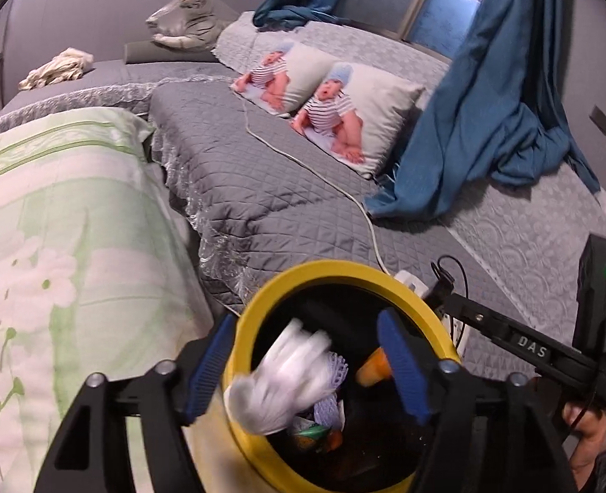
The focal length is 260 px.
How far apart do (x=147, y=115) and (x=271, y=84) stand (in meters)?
0.614

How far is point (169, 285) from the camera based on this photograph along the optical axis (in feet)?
0.735

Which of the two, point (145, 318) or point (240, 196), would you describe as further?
point (240, 196)

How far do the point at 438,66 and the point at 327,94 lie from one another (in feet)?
1.541

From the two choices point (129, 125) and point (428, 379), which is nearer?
point (428, 379)

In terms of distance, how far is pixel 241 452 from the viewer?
0.138 m

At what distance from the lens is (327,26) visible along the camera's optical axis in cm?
99.9

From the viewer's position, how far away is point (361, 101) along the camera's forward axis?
74.7 centimetres

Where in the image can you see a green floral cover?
(53, 258)

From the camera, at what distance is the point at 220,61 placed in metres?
1.487

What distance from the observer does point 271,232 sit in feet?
1.600

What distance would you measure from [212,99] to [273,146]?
412 mm

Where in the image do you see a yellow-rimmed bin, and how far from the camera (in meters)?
[264,300], 0.228 meters

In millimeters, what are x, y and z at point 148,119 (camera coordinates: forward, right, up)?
(942, -714, 587)

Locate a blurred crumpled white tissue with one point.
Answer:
[281, 385]

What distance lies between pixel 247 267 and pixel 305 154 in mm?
404

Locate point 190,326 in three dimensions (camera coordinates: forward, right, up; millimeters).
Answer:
(212, -102, -72)

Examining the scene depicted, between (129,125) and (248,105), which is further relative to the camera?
(248,105)

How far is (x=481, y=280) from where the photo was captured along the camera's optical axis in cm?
63.5

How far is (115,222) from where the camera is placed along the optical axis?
0.699 feet
